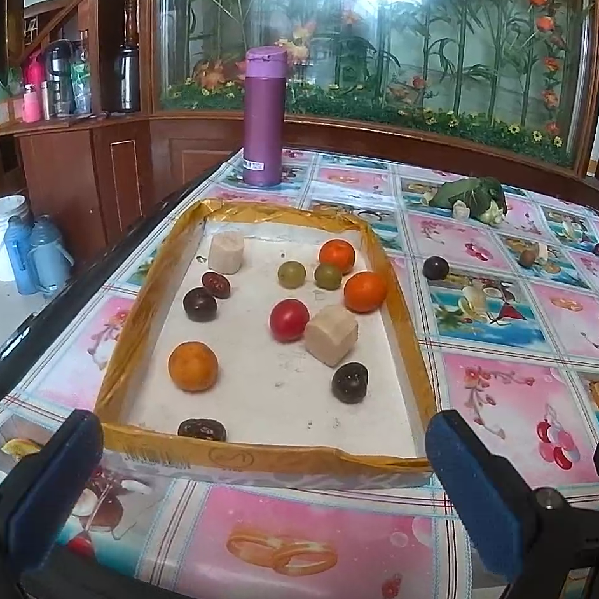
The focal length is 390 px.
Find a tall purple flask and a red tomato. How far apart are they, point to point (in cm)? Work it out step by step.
Tall purple flask: at (267, 63), depth ≈ 48.6 cm
Red tomato: at (288, 318), depth ≈ 28.4 cm
Difference in the image plane ≈ 35.1 cm
Depth difference = 48.6 − 28.4 = 20.2 cm
Total distance = √(difference in the image plane² + depth difference²) = √(35.1² + 20.2²) = 40.5 cm
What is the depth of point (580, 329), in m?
0.318
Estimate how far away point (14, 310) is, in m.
1.513
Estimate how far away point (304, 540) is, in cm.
16.7
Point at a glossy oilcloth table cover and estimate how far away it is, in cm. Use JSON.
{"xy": [563, 353], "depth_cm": 28.8}
